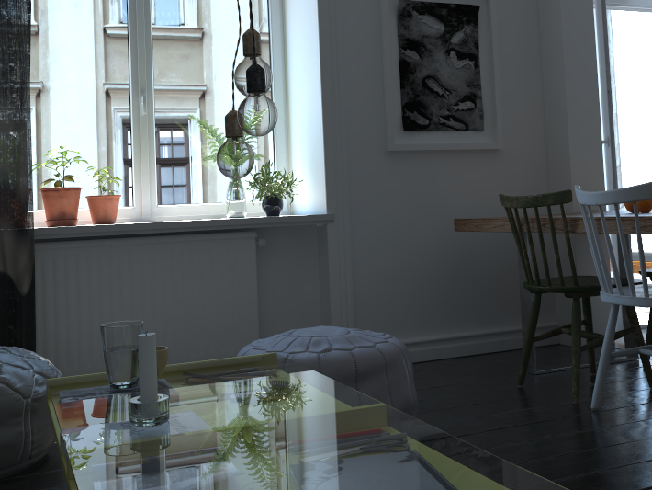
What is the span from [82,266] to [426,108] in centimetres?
187

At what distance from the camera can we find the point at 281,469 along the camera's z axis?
28.3 ft

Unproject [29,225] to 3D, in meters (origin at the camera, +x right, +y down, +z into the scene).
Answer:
(-1.21, -0.08, 3.34)

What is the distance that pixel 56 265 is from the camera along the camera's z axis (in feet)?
11.6

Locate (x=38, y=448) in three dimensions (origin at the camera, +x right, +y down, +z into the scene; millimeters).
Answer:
(-919, 643, 2689)

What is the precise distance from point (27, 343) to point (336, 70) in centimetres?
188

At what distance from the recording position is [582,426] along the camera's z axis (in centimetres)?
287

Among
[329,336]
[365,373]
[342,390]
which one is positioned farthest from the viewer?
[342,390]

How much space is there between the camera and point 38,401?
104 inches

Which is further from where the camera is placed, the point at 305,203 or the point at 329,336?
the point at 305,203

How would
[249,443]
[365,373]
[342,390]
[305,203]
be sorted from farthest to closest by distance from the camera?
1. [249,443]
2. [342,390]
3. [305,203]
4. [365,373]

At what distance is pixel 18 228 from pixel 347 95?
166 cm

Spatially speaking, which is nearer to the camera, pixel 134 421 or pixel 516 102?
pixel 134 421

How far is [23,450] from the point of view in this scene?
8.61ft

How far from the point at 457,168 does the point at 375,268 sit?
708mm

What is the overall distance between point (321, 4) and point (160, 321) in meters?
1.70

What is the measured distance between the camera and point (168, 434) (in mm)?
8436

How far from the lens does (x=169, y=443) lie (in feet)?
28.0

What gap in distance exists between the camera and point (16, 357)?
9.08 ft

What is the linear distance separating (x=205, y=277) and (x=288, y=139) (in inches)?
39.8

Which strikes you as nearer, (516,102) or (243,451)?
(516,102)

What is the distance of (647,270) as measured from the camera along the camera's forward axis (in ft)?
12.3

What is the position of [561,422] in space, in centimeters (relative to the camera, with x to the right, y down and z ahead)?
(84, 63, 293)
